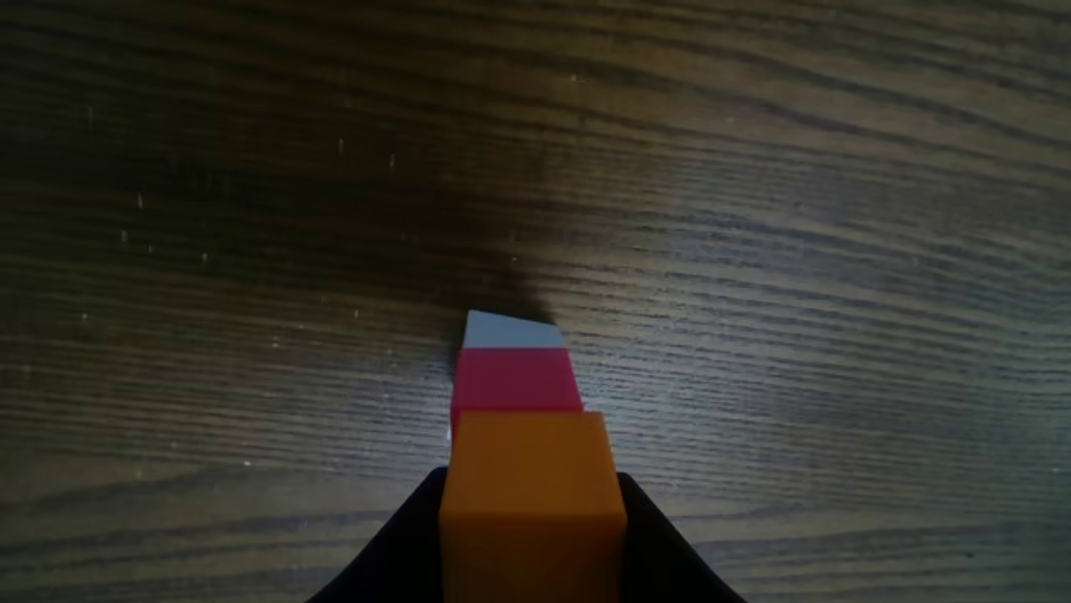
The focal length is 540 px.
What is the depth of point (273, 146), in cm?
13.5
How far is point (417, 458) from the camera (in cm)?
16.5
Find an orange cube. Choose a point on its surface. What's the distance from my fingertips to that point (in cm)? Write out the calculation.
Where the fingertips would meet: pixel (525, 503), depth ≈ 9.6 cm
Orange cube: pixel (532, 521), depth ≈ 7.5 cm
Forward = object depth − fingertip depth = 7.5 − 9.6 = -2.1 cm
Right of the fingertips ≈ 0.1 cm
Down from the fingertips ≈ -0.5 cm
Total distance = √(forward² + right² + down²) = √((-2.1)² + 0.1² + (-0.5)²) = 2.2 cm
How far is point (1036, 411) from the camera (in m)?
0.172
